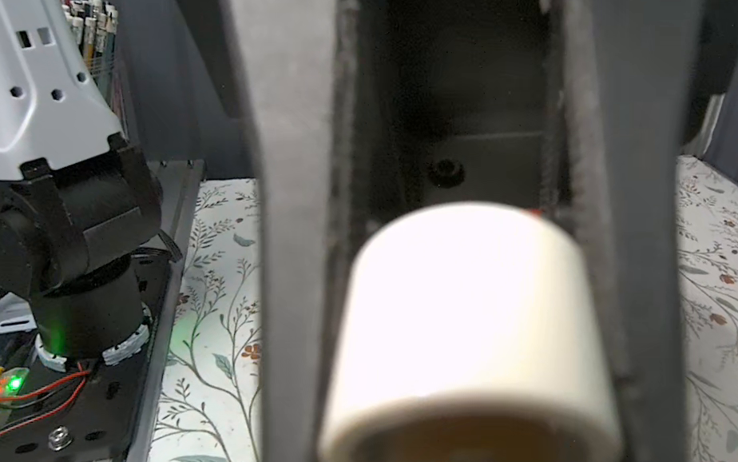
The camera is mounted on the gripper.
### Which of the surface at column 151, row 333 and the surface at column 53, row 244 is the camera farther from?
the surface at column 151, row 333

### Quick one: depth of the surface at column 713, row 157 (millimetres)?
778 millimeters

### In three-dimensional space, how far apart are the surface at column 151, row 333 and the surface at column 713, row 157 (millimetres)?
809 millimeters

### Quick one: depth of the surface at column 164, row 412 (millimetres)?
394 millimeters

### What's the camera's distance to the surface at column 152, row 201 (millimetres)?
396 millimeters

